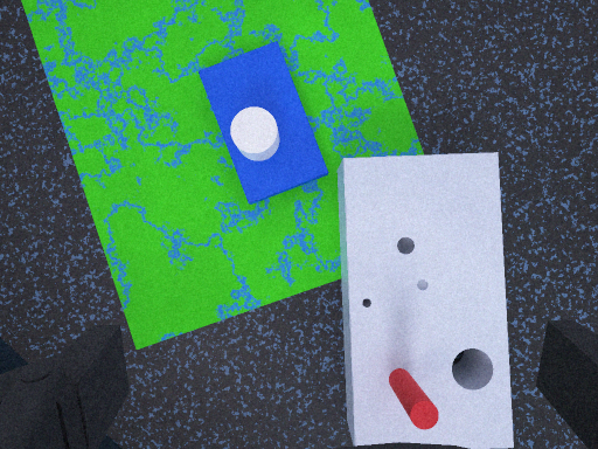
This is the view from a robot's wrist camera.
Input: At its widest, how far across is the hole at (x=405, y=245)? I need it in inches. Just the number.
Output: 0.4
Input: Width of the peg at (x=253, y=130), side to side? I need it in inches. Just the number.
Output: 1.1
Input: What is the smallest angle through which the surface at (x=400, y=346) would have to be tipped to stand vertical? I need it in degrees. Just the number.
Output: 90
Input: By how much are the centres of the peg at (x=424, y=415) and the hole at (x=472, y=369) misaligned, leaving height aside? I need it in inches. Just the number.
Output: 1.7
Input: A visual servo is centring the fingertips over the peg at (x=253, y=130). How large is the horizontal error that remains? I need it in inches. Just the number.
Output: 4.0
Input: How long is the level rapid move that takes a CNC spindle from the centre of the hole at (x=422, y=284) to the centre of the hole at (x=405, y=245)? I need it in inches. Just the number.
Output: 1.0
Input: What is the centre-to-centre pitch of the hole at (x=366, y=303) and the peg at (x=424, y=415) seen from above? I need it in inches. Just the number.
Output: 1.9
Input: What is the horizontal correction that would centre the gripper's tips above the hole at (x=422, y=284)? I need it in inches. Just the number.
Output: 2.5
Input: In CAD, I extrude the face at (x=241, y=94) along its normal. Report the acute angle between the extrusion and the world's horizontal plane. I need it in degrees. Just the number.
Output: 90
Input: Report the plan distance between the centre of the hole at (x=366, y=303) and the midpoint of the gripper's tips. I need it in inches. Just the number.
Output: 1.3
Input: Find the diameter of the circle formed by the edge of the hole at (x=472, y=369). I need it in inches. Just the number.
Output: 0.9
